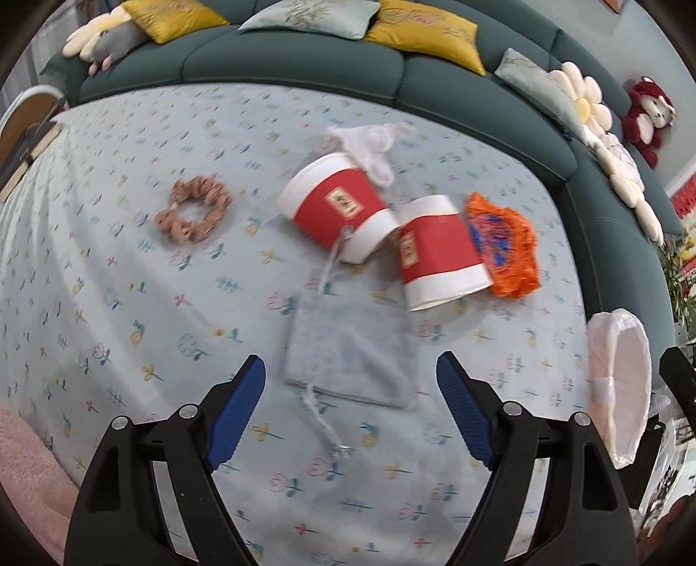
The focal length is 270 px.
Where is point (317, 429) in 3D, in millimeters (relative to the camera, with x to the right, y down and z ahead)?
(-22, 100, 164)

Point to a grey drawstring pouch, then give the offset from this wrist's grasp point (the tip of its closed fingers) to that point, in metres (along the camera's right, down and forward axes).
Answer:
(349, 347), offset (0.000, 0.012, 0.063)

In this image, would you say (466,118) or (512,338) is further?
(466,118)

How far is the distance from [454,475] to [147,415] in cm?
24.0

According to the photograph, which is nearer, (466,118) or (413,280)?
(413,280)

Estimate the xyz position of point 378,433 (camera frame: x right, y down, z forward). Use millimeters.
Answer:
(21, 108, 170)

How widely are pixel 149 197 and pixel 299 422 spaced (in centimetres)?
25.7

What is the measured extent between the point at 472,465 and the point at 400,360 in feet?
0.375

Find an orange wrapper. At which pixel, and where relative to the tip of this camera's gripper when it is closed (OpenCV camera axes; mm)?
(502,243), offset (166, -78, 123)

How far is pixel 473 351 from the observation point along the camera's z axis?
0.209m

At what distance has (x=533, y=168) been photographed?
27.56 inches

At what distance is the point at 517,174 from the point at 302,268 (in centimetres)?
37.9

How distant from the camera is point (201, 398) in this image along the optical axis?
0.510 feet

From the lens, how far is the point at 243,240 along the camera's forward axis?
0.213 metres

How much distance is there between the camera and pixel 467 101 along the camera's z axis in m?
0.596

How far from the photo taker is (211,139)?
258 millimetres

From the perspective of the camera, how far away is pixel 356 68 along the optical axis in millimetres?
572

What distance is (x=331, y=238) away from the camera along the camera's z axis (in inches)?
8.22

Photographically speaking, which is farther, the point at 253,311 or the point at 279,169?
the point at 279,169
